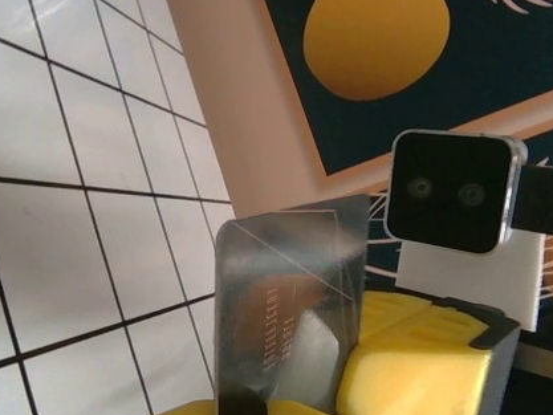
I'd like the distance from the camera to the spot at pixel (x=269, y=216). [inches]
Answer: 3.3 in
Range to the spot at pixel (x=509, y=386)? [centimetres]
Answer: 17.8 cm
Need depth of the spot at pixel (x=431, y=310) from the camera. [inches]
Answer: 6.3 in
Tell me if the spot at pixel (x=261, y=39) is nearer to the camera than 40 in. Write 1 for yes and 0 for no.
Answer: 1
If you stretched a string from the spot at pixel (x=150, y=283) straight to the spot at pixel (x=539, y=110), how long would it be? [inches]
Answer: 19.3 in
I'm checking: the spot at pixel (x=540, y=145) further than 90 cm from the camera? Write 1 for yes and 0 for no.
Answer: 0
